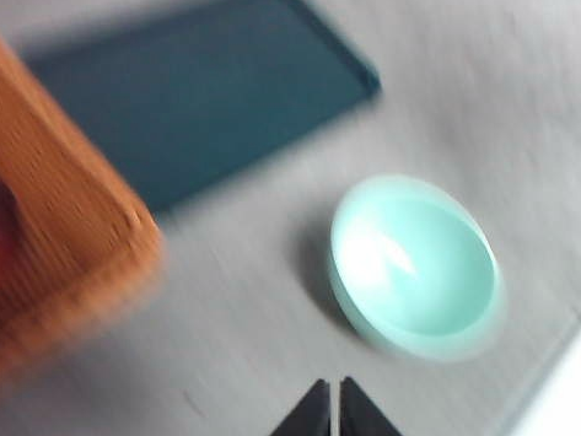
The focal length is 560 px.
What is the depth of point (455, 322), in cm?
39.4
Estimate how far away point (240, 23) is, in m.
0.495
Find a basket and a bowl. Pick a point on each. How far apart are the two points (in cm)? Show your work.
Basket: pixel (90, 253), depth ≈ 33.5 cm
Bowl: pixel (415, 278), depth ≈ 43.1 cm
Difference in the image plane ≈ 20.9 cm
Depth difference = 43.1 − 33.5 = 9.6 cm
Straight-line distance = √(difference in the image plane² + depth difference²) = √(20.9² + 9.6²) = 23.0 cm
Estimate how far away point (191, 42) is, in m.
0.465
